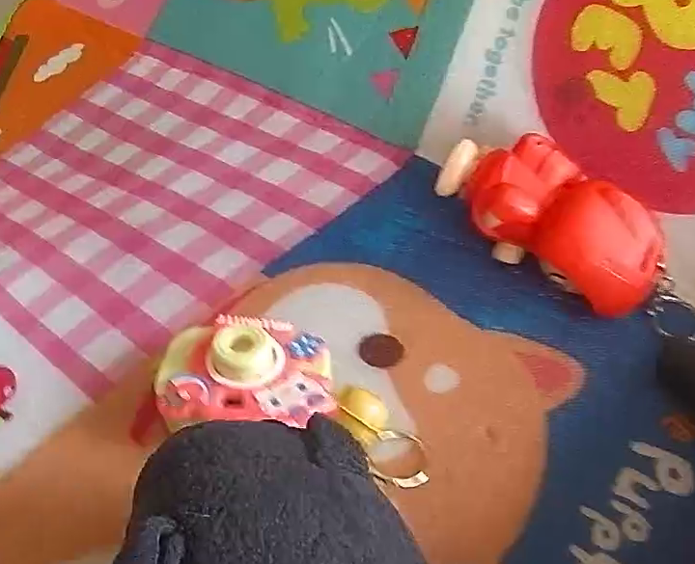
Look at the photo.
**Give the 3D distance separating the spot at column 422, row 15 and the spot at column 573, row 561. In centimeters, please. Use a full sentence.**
The spot at column 422, row 15 and the spot at column 573, row 561 are 26 cm apart.

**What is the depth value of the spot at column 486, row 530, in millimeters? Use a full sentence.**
Seen from the camera, the spot at column 486, row 530 lies at a depth of 208 mm.

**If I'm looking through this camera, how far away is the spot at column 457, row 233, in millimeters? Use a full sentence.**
The range from the camera to the spot at column 457, row 233 is 311 mm.

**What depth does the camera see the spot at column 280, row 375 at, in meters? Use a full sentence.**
From where the picture was taken, the spot at column 280, row 375 is about 0.22 m away.

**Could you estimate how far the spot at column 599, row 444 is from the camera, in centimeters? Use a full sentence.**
From the viewpoint of this photo, the spot at column 599, row 444 is 23 cm away.

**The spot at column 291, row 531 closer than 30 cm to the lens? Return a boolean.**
true

